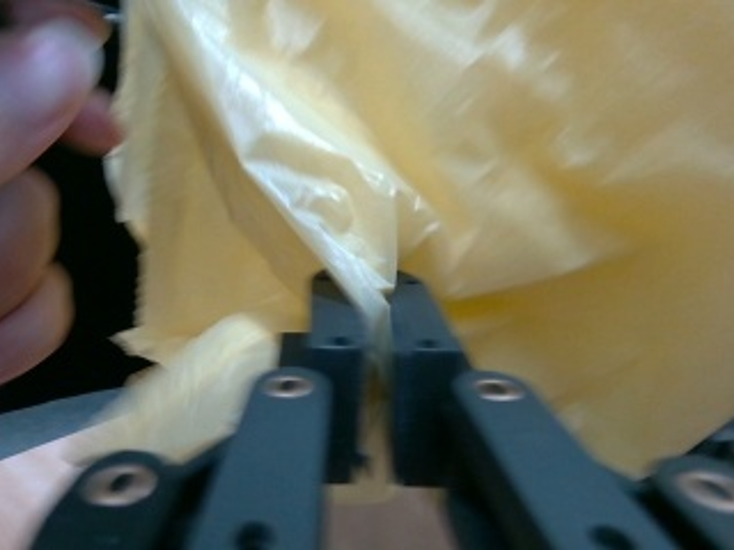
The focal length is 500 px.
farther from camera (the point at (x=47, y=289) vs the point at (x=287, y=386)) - The point at (x=47, y=289)
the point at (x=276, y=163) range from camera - 10.4 centimetres
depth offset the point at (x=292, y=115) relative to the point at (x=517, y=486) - 5.5 centimetres
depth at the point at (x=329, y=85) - 13.1 centimetres
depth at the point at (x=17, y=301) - 12.5 centimetres
